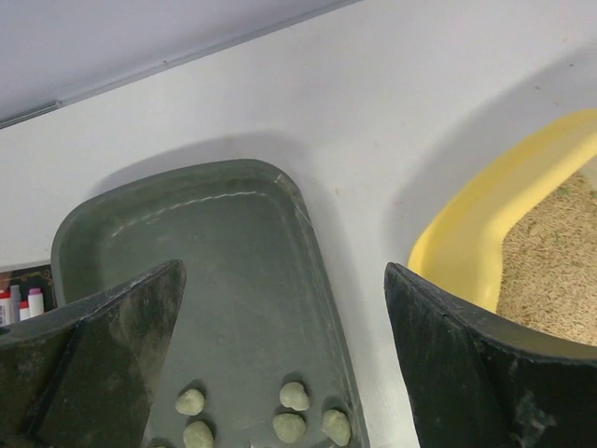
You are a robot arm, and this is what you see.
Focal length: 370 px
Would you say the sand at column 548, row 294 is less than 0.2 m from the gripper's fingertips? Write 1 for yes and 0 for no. 0
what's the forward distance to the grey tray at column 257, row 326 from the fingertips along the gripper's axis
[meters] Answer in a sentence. I'd say 0.095 m.
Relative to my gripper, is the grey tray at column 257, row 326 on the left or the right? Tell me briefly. The grey tray at column 257, row 326? left.
